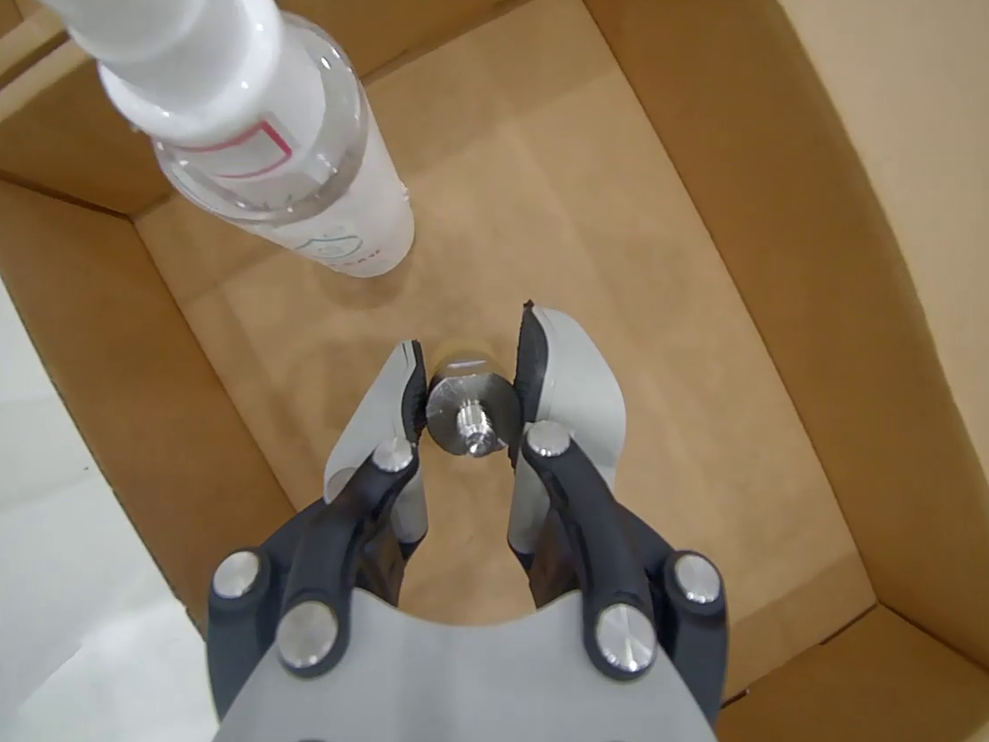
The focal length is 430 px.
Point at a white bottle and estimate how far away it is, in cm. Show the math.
Position in the image: (254, 111)
Opposite edges: (138, 127), (280, 12)
Apparent size = √((280 − 138)² + (127 − 12)²) = 183 px
Physical size ≈ 2.6 cm
Depth = focal length × physical size ÷ apparent size = 430 × 2.6 ÷ 183 = 6.1 cm
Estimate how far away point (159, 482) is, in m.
0.118
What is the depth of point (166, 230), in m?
0.165
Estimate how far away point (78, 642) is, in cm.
17.1
